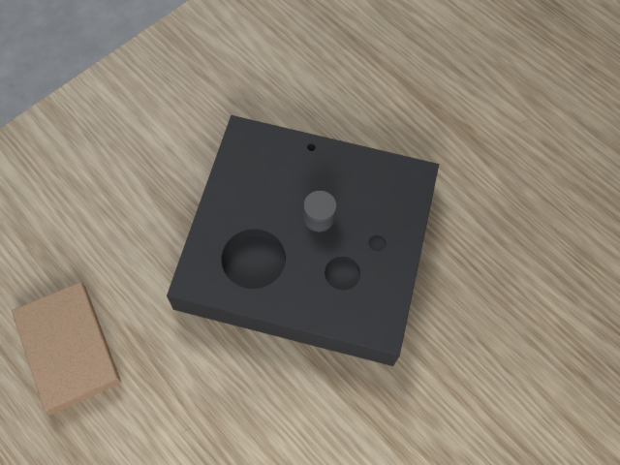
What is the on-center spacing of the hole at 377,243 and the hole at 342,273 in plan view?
3.4 cm

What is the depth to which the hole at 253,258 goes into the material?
1.3 cm

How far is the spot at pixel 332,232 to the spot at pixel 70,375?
20.2 cm

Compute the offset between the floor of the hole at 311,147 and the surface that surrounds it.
0.8 cm

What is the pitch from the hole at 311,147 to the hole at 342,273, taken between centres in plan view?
10.2 cm

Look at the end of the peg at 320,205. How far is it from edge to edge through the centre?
2.2 cm

